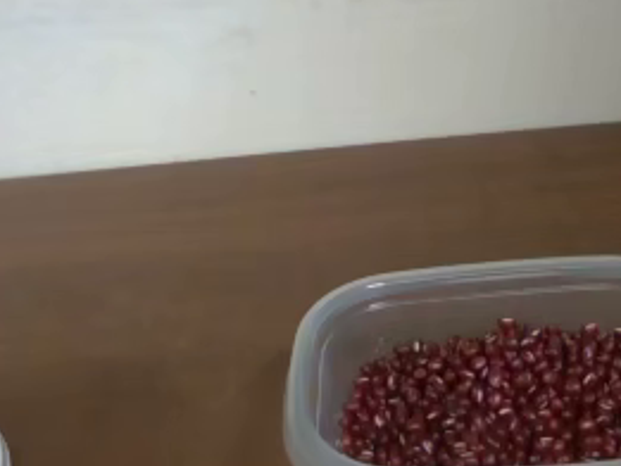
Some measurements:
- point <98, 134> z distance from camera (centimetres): 63.4
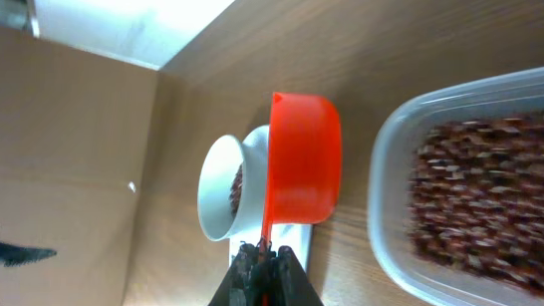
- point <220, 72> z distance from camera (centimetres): 65.9
